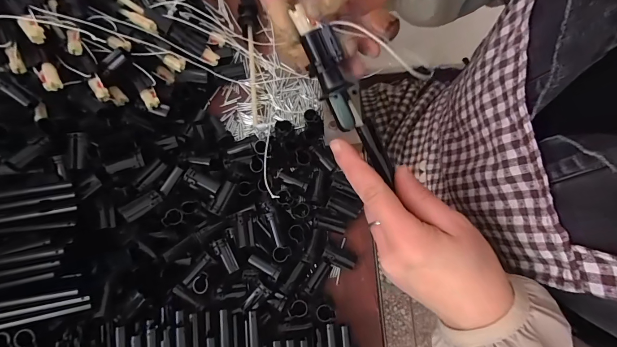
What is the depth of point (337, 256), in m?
0.325
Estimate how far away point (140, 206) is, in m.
0.292
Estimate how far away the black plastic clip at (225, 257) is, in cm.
31.3
